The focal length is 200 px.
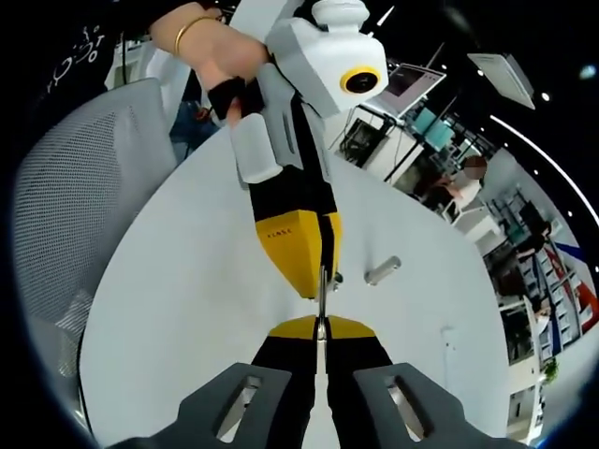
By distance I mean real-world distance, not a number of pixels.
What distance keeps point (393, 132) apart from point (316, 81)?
2.049 m

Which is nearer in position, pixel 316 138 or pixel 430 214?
pixel 316 138

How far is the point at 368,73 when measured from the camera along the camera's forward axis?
92 millimetres

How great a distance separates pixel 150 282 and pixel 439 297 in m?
0.530

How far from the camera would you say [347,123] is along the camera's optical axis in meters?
1.678

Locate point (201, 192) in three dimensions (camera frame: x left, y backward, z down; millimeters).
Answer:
(171, -269, -56)

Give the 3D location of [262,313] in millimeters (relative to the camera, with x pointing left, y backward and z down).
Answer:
(57, -208, 99)

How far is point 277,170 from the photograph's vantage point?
0.276 feet

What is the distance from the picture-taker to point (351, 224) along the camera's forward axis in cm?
37.9

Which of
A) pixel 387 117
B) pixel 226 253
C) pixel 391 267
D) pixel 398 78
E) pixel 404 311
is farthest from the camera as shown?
pixel 398 78

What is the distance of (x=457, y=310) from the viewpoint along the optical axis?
37.5 centimetres

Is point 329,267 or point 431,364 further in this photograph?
point 431,364

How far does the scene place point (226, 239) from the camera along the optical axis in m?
0.245

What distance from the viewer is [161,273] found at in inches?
6.93

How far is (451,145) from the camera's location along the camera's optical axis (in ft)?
12.379

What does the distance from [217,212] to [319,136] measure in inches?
7.60

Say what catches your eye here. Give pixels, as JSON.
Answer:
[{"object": "cotter pin", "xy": [322, 298]}]

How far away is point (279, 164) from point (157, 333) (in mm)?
208
